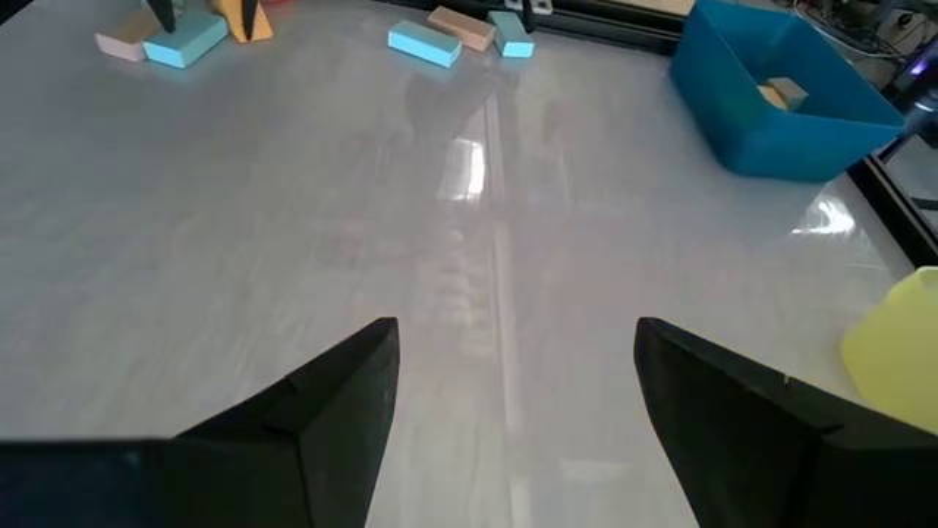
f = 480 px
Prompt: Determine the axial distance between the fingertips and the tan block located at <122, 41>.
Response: 28.7 cm

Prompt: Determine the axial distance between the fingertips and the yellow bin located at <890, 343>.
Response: 14.0 cm

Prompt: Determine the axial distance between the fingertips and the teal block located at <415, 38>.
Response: 36.6 cm

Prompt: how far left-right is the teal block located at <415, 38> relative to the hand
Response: 5.6 cm to the left

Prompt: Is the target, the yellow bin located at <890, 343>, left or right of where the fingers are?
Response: right

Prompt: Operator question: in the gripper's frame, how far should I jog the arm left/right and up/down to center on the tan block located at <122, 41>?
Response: 26.5 cm to the left, then 8.7 cm up

